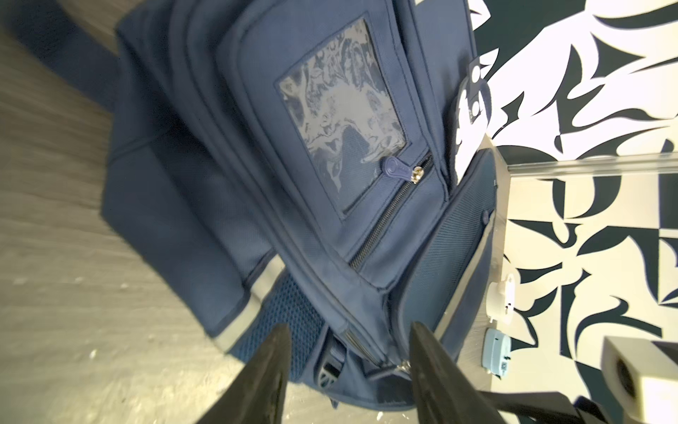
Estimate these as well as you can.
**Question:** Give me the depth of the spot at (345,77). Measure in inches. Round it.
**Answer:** It's 6 inches away.

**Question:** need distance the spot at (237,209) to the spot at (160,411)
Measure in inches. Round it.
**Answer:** Around 5 inches, point to point.

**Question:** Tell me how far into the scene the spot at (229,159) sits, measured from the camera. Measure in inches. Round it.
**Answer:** Estimated at 4 inches.

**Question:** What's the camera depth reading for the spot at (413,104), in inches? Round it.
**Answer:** 8 inches, roughly.

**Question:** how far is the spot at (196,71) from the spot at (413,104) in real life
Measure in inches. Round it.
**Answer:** ~6 inches

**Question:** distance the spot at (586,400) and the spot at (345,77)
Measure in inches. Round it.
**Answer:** Roughly 11 inches.

